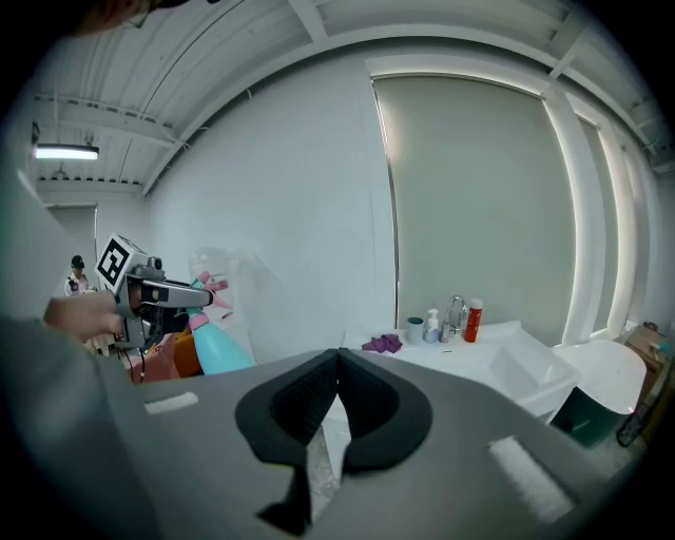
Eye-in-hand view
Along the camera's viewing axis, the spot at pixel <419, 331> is 66.1 cm out.
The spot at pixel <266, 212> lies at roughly 89.9 cm from the camera.
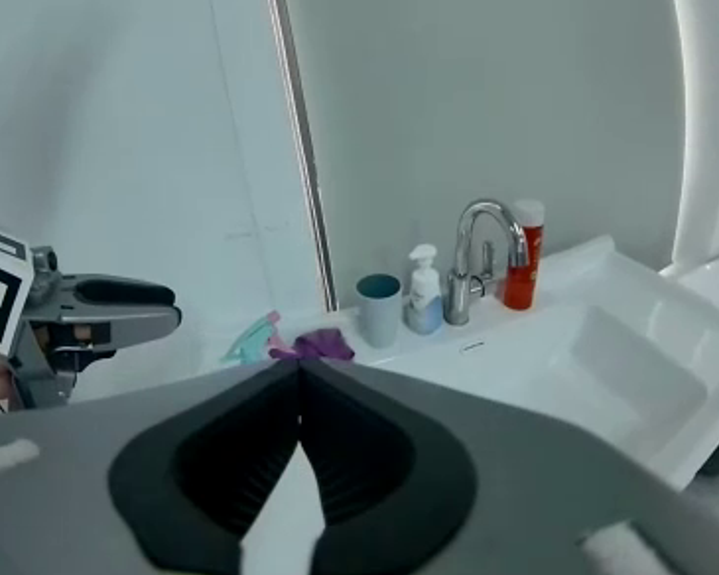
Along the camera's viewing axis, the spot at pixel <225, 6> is 29.4 cm out.
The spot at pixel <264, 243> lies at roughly 50.5 cm from the camera.
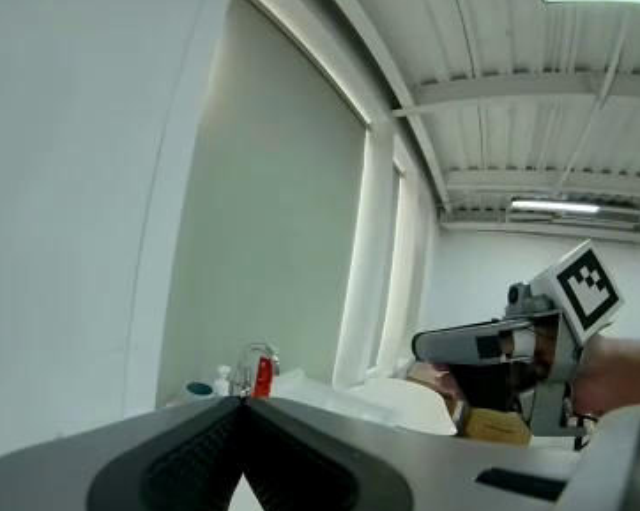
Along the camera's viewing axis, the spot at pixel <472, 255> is 440.2 cm out.
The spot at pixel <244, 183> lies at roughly 99.6 cm from the camera.
